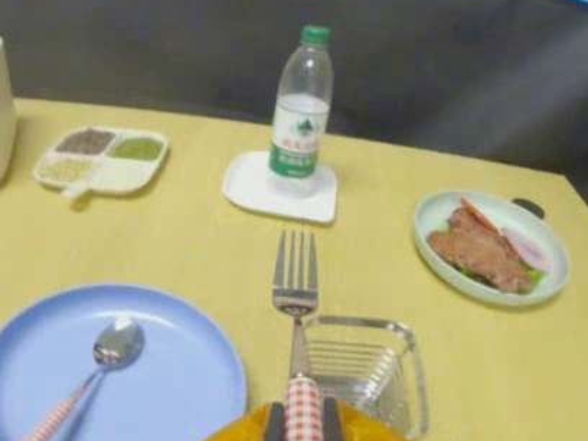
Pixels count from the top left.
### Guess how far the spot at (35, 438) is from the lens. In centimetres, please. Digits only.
23.1

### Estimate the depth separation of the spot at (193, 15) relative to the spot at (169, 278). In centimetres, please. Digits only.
25.2

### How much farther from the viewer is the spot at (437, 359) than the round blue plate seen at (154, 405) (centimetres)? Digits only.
6.9

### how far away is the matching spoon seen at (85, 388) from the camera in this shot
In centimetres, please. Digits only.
29.1

